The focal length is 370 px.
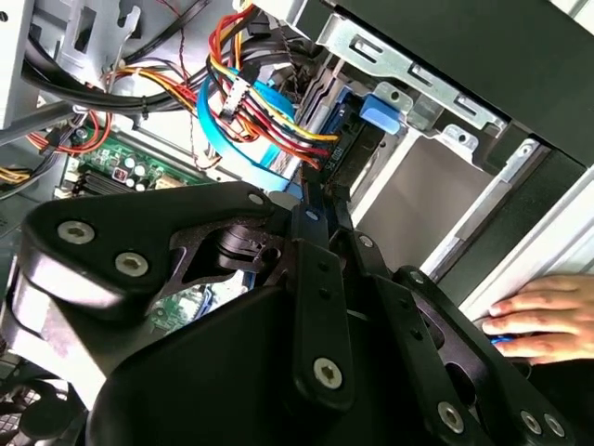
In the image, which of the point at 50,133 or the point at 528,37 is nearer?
the point at 528,37

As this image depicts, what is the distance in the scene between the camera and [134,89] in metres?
0.290

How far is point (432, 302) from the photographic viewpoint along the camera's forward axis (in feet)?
0.366

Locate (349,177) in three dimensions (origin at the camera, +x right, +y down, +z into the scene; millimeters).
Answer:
(25, -20, 171)

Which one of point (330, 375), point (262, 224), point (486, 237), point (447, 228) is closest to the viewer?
point (330, 375)

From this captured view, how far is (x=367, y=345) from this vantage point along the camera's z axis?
0.085 m

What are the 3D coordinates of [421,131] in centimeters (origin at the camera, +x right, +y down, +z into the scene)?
(5.5, -3.9, 15.9)

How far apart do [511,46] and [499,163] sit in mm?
45

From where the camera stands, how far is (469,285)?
17.5 cm

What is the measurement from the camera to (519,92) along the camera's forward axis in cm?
13.6

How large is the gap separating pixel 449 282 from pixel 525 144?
6.9cm

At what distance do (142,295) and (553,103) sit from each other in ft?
0.511

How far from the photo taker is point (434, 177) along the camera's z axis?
0.786ft

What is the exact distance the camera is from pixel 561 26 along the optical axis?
0.126m

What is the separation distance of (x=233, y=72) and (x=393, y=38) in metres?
0.060

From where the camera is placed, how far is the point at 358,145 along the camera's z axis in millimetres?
164

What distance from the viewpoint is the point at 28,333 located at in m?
0.073

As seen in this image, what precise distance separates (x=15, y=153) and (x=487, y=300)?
0.486 meters

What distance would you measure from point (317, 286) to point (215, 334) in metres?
0.026

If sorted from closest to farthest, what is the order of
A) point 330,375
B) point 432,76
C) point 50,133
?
point 330,375 < point 432,76 < point 50,133

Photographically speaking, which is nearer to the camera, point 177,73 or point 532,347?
point 177,73

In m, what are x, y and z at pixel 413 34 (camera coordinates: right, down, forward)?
(0.041, -0.065, 0.127)

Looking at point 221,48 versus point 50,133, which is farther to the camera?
point 50,133
